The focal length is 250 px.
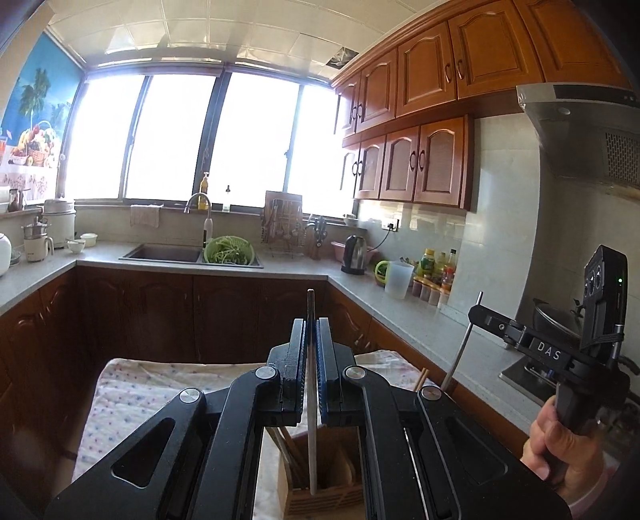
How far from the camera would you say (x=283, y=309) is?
4.123ft

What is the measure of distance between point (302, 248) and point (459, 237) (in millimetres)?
956

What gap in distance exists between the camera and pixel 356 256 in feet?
4.561

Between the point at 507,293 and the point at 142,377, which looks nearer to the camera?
the point at 142,377

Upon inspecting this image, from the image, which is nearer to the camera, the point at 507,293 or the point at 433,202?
the point at 507,293

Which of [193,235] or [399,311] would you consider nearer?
[399,311]

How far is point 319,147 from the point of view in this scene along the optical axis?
1709mm

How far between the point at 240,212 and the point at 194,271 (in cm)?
61.4

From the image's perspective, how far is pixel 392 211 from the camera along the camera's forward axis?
1.598 metres

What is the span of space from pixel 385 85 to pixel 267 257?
120.8 cm

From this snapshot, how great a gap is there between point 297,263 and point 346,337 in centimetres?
55.6

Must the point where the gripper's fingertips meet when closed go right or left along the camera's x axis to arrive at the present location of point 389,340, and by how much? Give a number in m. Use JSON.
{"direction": "right", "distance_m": 0.282}

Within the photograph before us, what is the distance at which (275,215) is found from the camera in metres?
1.456

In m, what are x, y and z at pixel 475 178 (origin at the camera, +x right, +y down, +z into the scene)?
(0.680, -0.342, 0.793)

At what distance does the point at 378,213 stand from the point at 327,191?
418mm

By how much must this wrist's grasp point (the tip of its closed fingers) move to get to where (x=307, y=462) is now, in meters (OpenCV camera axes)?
(0.000, 0.201, 0.090)

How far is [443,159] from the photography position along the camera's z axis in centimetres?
89.4

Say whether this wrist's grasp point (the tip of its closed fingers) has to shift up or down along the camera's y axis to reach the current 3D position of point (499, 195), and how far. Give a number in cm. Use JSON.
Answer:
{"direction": "up", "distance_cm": 28.5}

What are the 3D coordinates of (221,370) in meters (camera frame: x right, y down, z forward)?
(-0.191, 0.239, 0.490)

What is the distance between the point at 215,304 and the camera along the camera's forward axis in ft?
3.706

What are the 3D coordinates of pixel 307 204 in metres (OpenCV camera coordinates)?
(-0.004, -0.427, 1.782)

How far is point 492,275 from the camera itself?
0.734 meters

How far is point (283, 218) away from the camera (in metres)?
1.476

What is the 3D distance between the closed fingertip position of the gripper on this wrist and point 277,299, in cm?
112.5

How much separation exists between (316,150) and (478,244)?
1330 mm

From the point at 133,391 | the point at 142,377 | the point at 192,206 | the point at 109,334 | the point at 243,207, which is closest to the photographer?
the point at 133,391

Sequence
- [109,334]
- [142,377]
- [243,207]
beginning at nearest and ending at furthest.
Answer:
[142,377] → [109,334] → [243,207]
